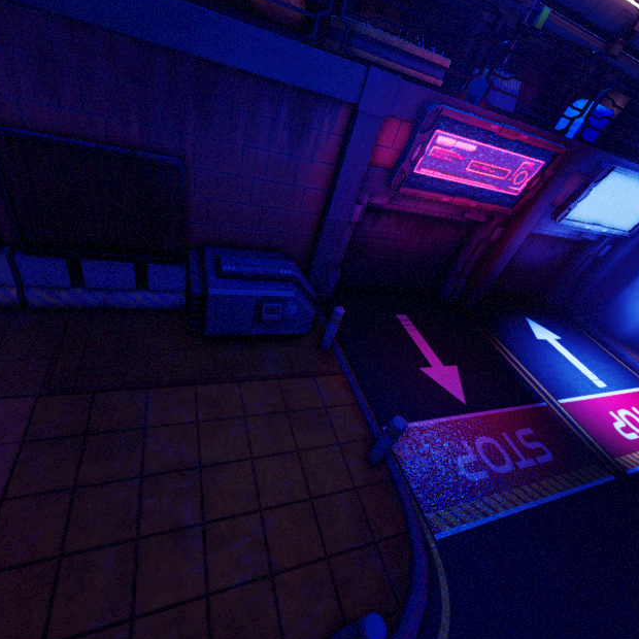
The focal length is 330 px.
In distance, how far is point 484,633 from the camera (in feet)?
13.4

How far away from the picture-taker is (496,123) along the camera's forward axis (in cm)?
609

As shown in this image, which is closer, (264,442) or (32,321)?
(264,442)

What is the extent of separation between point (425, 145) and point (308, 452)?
225 inches

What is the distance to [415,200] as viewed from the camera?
7.28 meters

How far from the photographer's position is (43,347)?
5157mm

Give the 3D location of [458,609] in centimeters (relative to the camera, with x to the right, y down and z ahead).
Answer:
(176, 368, 419)

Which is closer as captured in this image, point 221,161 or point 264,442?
point 264,442

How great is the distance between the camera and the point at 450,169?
661cm

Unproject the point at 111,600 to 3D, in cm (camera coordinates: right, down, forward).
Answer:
(-207, 279, 326)

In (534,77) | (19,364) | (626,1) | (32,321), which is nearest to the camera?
(19,364)

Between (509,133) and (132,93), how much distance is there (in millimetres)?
6398

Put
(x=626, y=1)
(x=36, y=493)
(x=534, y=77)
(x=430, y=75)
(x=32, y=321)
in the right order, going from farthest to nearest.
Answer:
(x=534, y=77) > (x=626, y=1) > (x=430, y=75) > (x=32, y=321) > (x=36, y=493)

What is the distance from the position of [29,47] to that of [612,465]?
12023 mm

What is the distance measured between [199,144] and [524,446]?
8.21 m

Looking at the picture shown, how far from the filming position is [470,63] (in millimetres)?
5768

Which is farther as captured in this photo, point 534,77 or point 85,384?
point 534,77

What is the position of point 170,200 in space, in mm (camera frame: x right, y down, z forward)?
(-2628, -2101, 5800)

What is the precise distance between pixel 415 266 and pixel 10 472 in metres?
9.24

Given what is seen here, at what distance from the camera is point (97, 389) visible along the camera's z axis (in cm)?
489

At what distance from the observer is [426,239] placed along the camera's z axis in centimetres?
903

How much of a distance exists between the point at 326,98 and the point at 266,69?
115 cm

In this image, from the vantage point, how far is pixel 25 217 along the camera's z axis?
5.30 m
